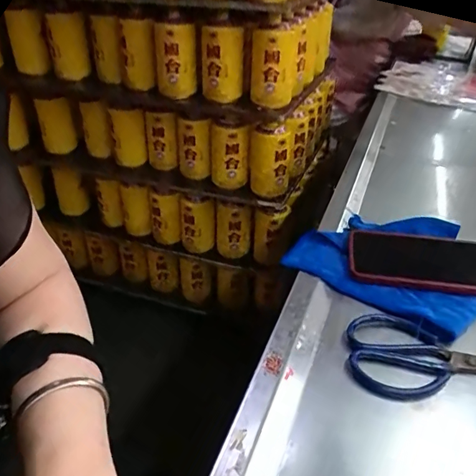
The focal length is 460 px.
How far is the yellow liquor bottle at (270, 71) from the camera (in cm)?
91.9
